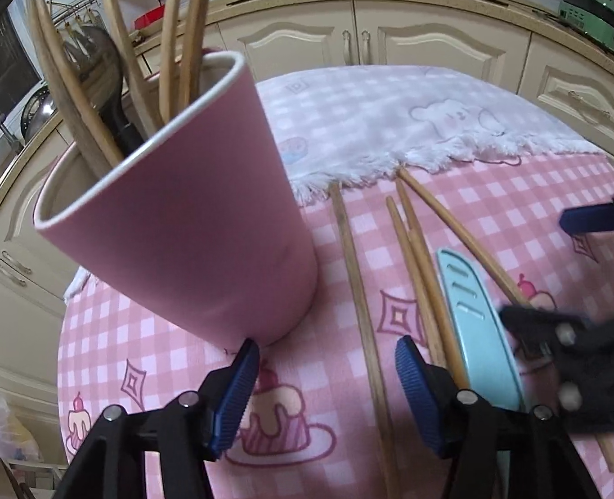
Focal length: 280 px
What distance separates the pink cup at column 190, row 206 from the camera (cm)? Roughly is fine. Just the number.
5
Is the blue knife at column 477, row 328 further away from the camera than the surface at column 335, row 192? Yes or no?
no
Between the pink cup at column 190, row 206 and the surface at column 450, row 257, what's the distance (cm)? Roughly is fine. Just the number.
13
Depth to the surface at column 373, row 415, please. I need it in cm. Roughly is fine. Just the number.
10
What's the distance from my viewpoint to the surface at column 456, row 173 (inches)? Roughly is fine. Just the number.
6
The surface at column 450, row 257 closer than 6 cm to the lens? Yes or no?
no
